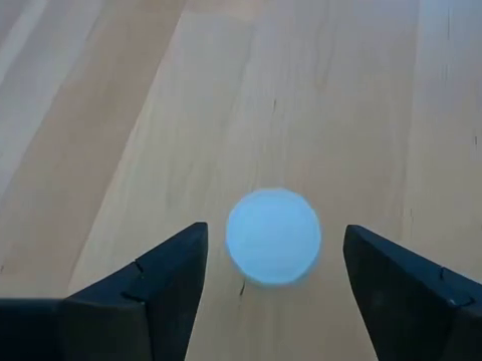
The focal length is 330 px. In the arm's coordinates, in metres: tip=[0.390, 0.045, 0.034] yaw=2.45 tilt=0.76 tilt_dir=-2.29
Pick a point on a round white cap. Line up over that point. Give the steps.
Round white cap: pixel (273, 238)
Where the gripper would land: (278, 240)
Error right in the image: about -0.005 m
Error up in the image: about -0.005 m
Image right, in the arm's axes = (cos(yaw), sin(yaw)) = (cos(2.45), sin(2.45)) = (-0.770, 0.638)
Image up, in the arm's axes = (-sin(yaw), cos(yaw)) = (-0.638, -0.770)
Move = error right * image right + error up * image up = -0.005 * (-0.770, 0.638) + (-0.005) * (-0.638, -0.770) = (0.007, 0.001) m
Goal = tip + move = (0.390, 0.045) + (0.007, 0.001) = (0.397, 0.046) m
Length of the move = sqrt(0.007^2 + 0.001^2) = 0.007 m
Lined up to begin with (within 0.02 m)? 0.007 < 0.02, so yes
